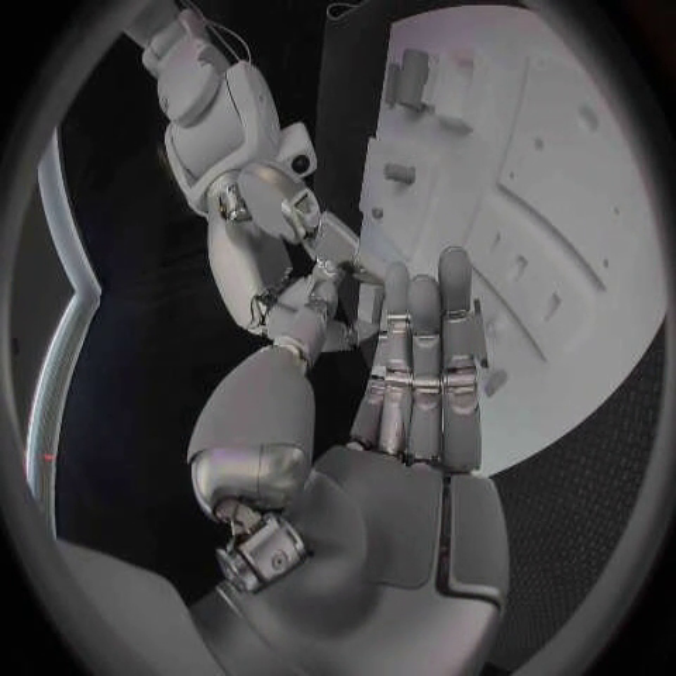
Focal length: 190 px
Prompt: camera distance: the surface at 380,189 less than the surface at 420,234?
(a) Yes
(b) No
Response: b

Prompt: Order the surface at 210,365 and the surface at 355,175 by distance to the camera: which is closest?
(a) the surface at 210,365
(b) the surface at 355,175
Response: b

Prompt: Estimate the real-world distance between the surface at 490,385 and the surface at 420,234.
(a) 0.071 meters
(b) 0.106 meters
(c) 0.237 meters
(d) 0.158 meters
Response: d

Prompt: Depth to the surface at 490,385, please.
(a) 0.143 meters
(b) 0.233 meters
Response: a

Prompt: What depth would a depth sensor at the camera report for the surface at 440,218?
(a) 0.110 meters
(b) 0.180 meters
(c) 0.041 meters
(d) 0.067 meters
Response: b

Prompt: Say how far the surface at 380,189 is from the surface at 459,202.
(a) 0.131 meters
(b) 0.284 meters
(c) 0.061 meters
Response: a

